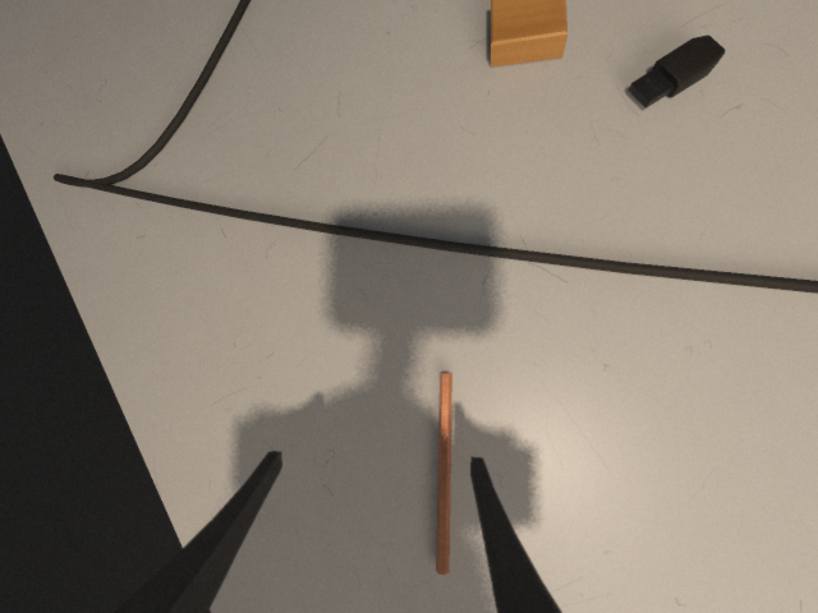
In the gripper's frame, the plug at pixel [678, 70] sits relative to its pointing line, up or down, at 5.0 inches up.
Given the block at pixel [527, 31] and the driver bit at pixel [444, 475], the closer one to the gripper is the driver bit.
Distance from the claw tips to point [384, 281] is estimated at 3.6 inches.
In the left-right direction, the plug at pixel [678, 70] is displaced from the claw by 4.7 inches to the right.
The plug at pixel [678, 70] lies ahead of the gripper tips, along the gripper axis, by 3.3 inches.
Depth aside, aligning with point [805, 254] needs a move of 6.2 inches to the right and 2.1 inches up.
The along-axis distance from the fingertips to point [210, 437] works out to 2.7 inches.
